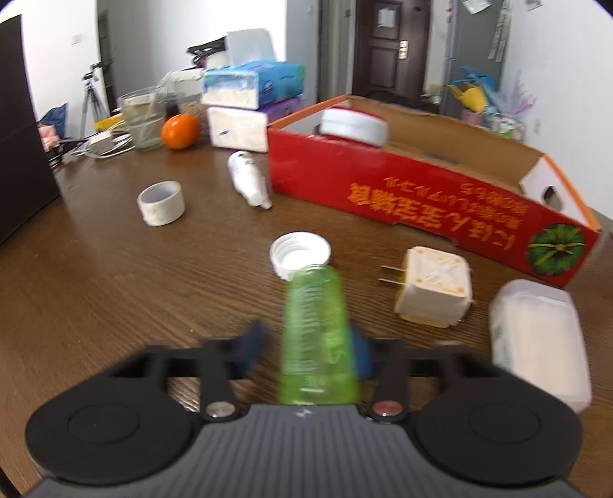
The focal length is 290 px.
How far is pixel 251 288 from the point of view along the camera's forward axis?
7.92 inches

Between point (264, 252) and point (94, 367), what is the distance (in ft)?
0.52

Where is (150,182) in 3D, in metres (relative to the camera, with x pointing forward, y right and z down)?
(0.330, -0.203, -0.096)

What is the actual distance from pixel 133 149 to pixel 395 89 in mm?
4520

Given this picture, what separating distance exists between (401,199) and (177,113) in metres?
0.47

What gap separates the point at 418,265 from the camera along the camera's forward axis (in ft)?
0.56

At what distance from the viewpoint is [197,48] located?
0.38 m

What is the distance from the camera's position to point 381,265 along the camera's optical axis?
8.59 inches

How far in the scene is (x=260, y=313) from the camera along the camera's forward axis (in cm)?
18.4

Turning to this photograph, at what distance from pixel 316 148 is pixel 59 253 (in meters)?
0.29

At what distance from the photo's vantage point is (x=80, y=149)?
47.1 cm

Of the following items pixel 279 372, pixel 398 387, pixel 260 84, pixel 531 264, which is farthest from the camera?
pixel 260 84

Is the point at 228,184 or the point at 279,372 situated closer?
the point at 279,372

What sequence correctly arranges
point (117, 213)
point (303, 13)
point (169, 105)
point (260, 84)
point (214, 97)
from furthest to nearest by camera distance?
point (303, 13) > point (169, 105) > point (214, 97) > point (260, 84) > point (117, 213)

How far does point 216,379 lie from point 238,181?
0.787ft

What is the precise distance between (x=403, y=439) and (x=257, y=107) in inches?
15.04

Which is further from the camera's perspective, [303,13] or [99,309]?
[303,13]

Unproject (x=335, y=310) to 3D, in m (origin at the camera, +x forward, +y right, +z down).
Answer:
(0.140, 0.015, 0.027)

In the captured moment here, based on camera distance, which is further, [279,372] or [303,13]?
[303,13]

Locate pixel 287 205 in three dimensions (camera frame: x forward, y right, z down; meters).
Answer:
(0.280, -0.017, -0.050)

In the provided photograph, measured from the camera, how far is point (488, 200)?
0.19 m

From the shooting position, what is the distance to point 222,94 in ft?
1.13

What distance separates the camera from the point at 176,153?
40.2cm
